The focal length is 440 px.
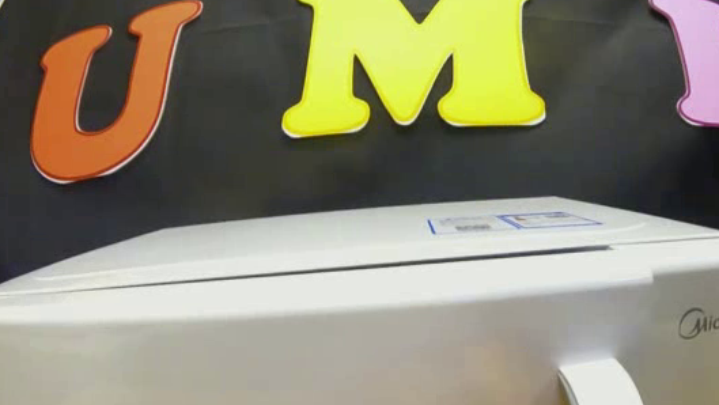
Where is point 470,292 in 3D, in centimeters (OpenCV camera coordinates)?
(3.1, 2.9, 11.6)

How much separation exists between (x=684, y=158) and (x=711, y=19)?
1.026 feet

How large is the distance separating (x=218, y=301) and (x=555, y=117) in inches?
21.20

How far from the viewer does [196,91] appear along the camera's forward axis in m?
0.563

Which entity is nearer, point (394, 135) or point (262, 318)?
point (262, 318)

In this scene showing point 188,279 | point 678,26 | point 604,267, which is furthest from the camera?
point 678,26

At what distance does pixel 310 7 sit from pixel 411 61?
0.181 m

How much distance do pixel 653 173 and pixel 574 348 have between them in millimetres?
531

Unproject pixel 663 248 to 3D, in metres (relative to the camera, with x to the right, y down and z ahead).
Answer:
(0.106, 0.016, 0.125)

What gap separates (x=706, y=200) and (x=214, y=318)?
2.166 ft

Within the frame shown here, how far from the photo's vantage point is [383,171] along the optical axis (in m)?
0.561

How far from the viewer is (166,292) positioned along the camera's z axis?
5.24 inches

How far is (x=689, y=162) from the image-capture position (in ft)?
1.637

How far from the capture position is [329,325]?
0.118 m

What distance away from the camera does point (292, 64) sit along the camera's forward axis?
569 millimetres

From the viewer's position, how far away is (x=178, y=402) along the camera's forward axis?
0.125 metres

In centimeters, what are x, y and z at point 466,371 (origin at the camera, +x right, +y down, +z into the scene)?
(2.9, 5.6, 11.6)

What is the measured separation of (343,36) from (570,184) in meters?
0.391

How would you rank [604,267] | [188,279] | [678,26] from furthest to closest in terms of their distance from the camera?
[678,26]
[188,279]
[604,267]

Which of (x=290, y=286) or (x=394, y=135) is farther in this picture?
(x=394, y=135)

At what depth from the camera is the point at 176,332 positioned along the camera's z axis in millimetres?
124

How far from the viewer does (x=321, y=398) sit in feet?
0.393
